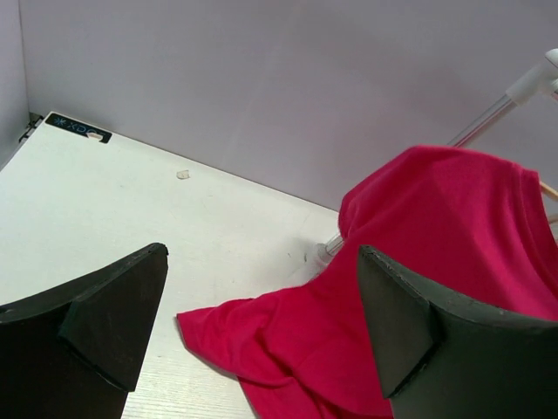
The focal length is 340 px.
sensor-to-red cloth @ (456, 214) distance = 37.2 cm
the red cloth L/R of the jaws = right
